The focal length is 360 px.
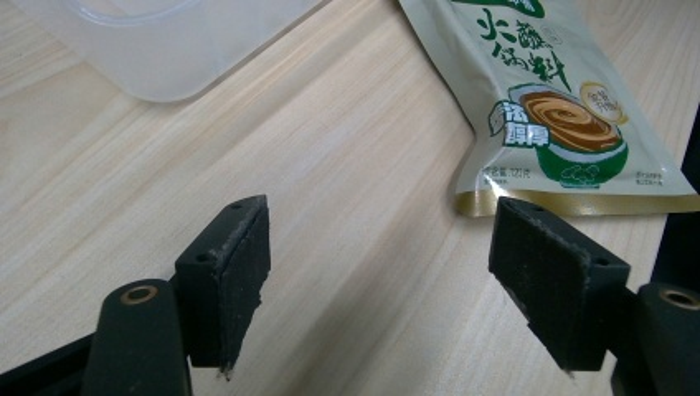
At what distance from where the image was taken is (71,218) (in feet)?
0.434

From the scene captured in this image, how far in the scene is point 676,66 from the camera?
0.722 ft

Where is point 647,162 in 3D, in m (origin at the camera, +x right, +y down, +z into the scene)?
(0.147, -0.018, 0.175)

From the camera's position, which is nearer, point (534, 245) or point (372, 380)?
point (534, 245)

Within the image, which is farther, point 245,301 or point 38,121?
point 38,121

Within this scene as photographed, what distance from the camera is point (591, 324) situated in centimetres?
6.9

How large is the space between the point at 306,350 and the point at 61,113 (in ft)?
0.460

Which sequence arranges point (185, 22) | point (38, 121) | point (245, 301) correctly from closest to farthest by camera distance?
point (245, 301), point (185, 22), point (38, 121)

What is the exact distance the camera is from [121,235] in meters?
0.132

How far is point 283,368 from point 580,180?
0.147m

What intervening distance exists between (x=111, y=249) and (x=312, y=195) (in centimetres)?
7.7

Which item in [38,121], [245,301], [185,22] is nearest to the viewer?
[245,301]

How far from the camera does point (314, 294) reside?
5.27 inches

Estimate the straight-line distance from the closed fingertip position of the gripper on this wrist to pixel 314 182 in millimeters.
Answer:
49

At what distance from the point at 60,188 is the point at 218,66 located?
0.257 feet

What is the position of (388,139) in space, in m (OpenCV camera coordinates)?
(0.018, -0.027, 0.167)

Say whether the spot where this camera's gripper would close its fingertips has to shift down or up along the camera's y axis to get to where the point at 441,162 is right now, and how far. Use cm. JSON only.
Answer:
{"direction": "up", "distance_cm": 2.4}

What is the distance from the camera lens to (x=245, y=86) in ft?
0.551

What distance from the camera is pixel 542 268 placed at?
0.259ft

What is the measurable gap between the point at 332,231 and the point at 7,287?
11.3 centimetres

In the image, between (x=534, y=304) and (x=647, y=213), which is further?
(x=647, y=213)

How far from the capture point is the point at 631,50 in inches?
8.69

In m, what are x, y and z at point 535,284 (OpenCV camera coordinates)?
(0.042, 0.020, 0.081)

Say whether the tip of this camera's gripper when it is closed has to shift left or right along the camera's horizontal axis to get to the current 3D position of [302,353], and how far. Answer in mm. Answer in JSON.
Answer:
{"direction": "left", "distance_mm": 26}

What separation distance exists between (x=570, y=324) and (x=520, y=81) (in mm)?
136

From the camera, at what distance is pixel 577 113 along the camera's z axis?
170 mm

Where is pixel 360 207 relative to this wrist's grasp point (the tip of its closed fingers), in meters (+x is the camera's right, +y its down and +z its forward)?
(-0.005, -0.004, 0.038)
